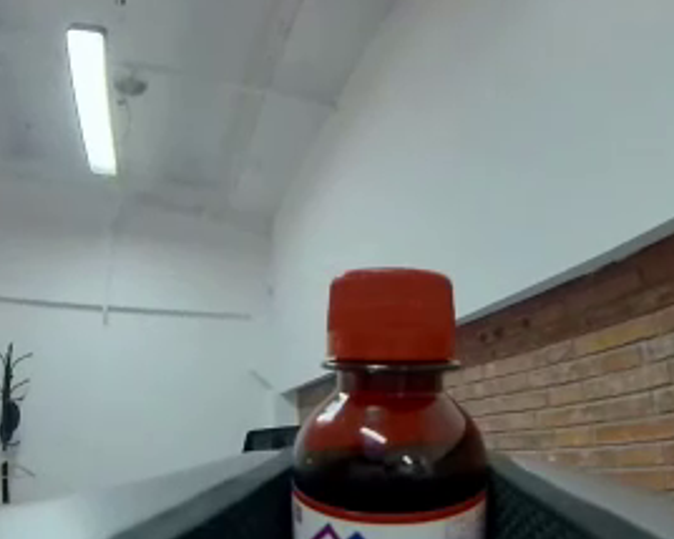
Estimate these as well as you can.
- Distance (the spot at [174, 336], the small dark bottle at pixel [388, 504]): 3442 millimeters
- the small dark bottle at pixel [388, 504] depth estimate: 67 millimeters
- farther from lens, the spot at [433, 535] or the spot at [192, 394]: the spot at [192, 394]
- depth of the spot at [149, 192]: 3430 millimeters
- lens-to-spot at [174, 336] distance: 3167 millimeters
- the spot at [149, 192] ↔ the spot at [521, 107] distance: 3383 millimeters
